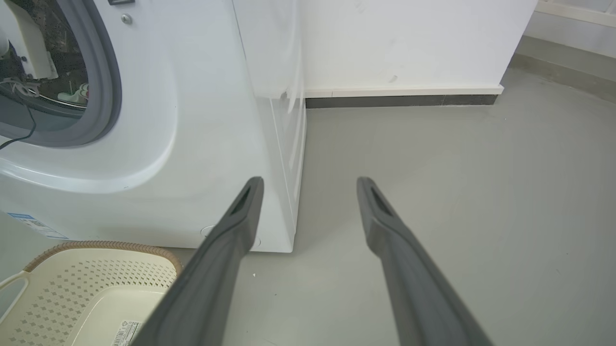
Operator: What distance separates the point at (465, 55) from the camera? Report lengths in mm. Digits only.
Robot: 720
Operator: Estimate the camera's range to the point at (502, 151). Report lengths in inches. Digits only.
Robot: 26.7
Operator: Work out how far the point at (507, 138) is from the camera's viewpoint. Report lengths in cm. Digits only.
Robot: 71.1
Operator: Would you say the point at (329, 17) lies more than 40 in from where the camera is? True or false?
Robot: False.
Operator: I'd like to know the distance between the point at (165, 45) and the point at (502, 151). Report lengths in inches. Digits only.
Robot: 33.4
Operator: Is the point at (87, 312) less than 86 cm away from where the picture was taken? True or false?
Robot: True.
